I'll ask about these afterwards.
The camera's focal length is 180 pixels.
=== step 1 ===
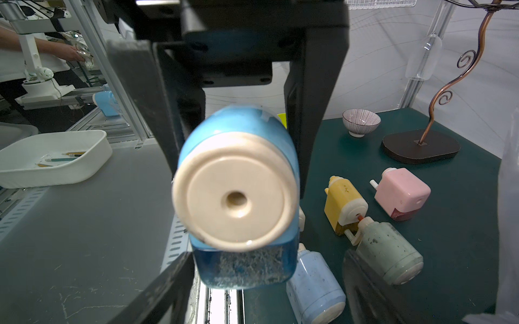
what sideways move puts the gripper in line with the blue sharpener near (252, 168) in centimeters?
Left: 0.5 cm.
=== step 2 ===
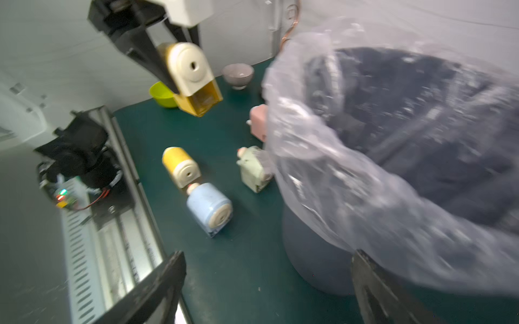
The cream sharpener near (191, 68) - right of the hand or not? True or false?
False.
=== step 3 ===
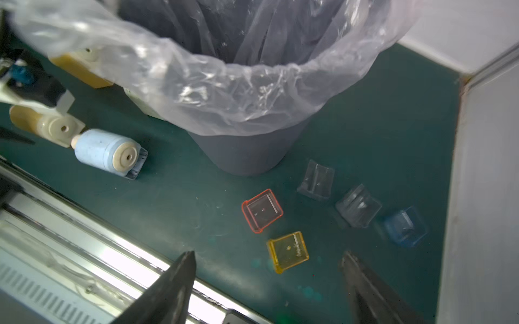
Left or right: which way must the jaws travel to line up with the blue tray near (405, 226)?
Right.
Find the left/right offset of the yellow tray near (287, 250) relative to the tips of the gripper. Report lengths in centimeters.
Right: 3.7 cm.
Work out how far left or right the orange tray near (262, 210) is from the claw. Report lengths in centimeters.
Left: 0.9 cm.
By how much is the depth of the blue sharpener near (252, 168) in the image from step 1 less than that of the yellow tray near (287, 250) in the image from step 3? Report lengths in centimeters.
27.4 cm.
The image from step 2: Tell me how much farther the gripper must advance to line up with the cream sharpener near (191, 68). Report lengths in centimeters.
17.7 cm.
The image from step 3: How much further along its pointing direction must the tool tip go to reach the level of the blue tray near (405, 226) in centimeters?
21.5 cm.
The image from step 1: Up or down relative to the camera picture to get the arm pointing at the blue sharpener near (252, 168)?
Up.
